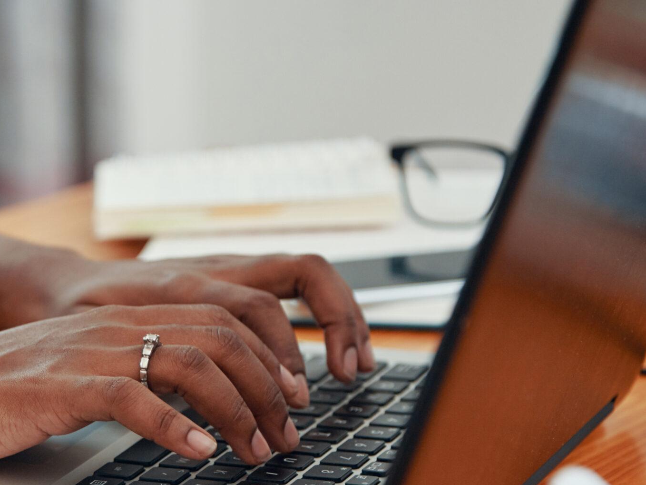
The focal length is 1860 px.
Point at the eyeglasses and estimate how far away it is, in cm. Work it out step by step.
Location: (450, 181)
Endpoints: (400, 177), (502, 183)
Size in pixels = √((502 − 400)² + (183 − 177)²) = 102 px
Physical size ≈ 6.7 cm
Distance = focal length × physical size ÷ size in pixels = 1860 × 6.7 ÷ 102 = 122.2 cm
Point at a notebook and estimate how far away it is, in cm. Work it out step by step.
Location: (248, 189)
Endpoints: (95, 199), (396, 182)
Size in pixels = √((396 − 95)² + (199 − 182)²) = 301 px
Physical size ≈ 18.7 cm
Distance = focal length × physical size ÷ size in pixels = 1860 × 18.7 ÷ 301 = 115.6 cm
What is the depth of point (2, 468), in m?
0.779
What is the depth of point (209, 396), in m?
0.768
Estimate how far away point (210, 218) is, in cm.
112.9
